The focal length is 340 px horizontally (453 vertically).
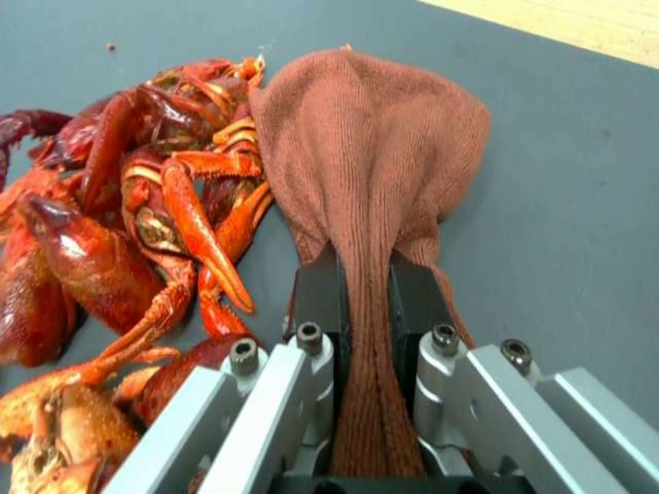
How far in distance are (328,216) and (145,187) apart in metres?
0.083

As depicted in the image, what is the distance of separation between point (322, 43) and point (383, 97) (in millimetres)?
100

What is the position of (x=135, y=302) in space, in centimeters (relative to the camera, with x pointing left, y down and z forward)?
(7.8, 1.6, 13.4)

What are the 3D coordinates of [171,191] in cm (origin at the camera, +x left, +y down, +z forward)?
(6.8, -1.8, 14.3)

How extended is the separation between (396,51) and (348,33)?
38 millimetres

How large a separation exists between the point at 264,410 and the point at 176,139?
136mm

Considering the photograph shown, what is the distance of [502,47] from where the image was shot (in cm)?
23.2

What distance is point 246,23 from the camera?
0.855 feet

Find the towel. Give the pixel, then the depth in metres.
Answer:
(373, 151), 0.138 metres

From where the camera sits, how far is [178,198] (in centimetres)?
14.3

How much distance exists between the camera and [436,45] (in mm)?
236

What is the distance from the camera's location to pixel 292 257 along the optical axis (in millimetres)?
172

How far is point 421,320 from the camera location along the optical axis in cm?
9.4

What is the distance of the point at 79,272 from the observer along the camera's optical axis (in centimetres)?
12.3

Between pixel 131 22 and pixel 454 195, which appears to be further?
pixel 131 22

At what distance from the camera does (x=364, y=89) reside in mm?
156

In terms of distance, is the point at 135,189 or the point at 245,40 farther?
the point at 245,40

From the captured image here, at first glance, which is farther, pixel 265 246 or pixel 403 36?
pixel 403 36
